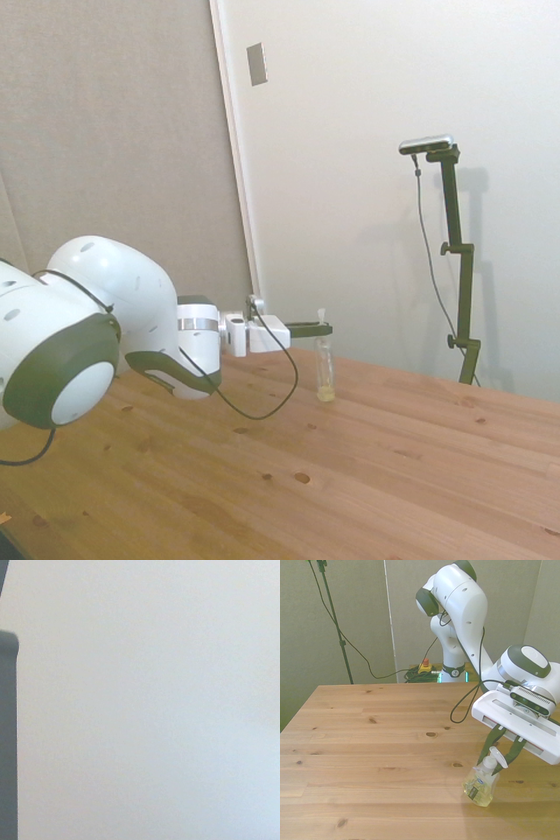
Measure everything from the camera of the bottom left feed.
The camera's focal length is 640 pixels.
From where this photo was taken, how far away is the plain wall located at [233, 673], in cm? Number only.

87.9

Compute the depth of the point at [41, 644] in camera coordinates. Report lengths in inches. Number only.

25.5

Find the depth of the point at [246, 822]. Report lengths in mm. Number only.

966

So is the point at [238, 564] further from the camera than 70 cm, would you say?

Yes

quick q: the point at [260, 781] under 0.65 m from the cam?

No

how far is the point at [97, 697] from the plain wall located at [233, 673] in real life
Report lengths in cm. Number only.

23.9

